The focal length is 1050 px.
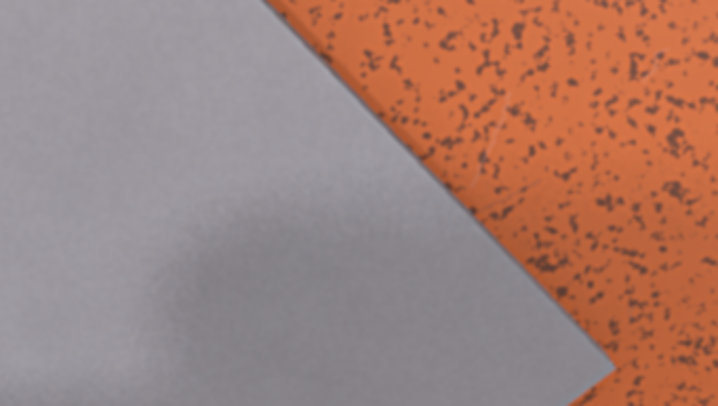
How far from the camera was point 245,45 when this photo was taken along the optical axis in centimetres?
9.8

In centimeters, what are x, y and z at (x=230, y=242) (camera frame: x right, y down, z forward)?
(-1.3, 0.4, 10.5)

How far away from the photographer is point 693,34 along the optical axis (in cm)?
10.6

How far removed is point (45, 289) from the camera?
0.345 ft

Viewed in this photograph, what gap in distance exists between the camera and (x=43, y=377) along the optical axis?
0.109 metres

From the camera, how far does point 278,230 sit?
0.346 ft

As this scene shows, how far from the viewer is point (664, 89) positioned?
4.26 inches

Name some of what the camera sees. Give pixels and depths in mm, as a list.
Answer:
- tile (93,291): 106 mm

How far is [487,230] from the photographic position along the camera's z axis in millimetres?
111

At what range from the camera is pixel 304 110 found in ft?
0.332
